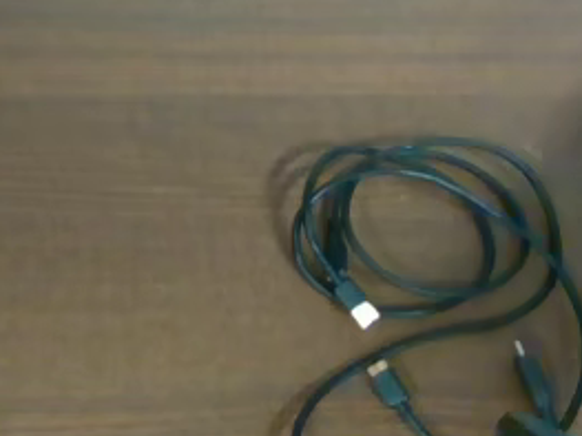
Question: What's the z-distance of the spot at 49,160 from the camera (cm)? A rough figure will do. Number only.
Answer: 51

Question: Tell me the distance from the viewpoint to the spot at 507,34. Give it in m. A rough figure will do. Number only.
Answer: 0.62

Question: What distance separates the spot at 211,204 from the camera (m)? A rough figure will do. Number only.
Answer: 0.51

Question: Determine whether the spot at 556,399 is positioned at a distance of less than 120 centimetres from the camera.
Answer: Yes

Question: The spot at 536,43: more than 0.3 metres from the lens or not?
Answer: Yes

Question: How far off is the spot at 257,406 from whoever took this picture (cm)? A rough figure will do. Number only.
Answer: 45

